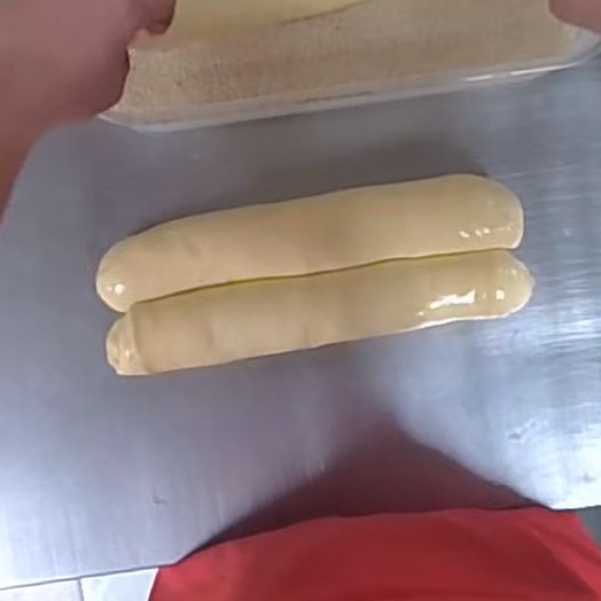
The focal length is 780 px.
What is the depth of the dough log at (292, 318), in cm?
57.2
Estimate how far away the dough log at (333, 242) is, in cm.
56.9
